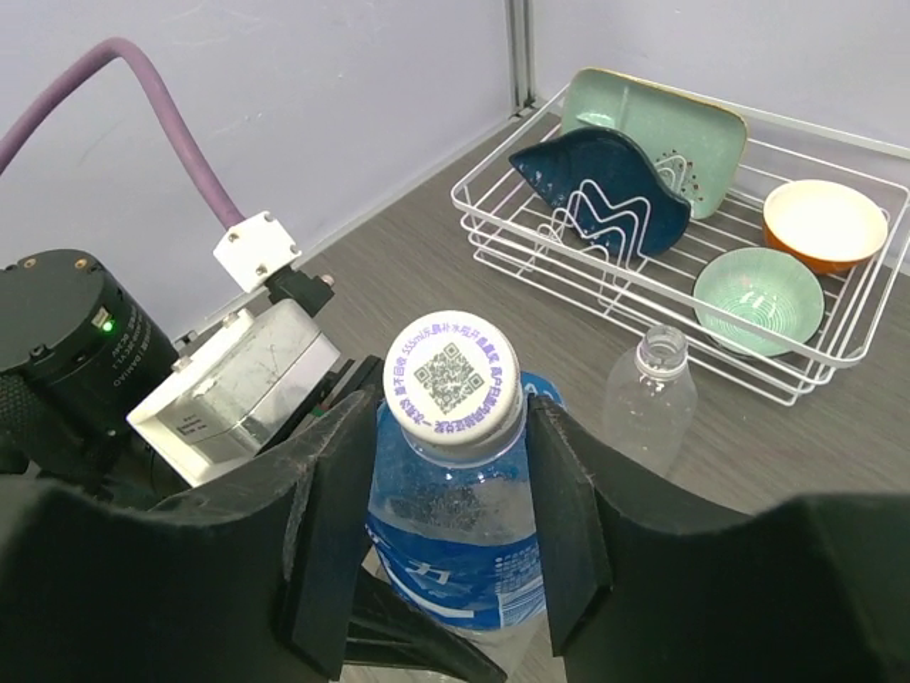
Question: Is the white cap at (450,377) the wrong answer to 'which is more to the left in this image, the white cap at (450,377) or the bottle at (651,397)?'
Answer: no

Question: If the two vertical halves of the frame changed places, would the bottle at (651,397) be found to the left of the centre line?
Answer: yes

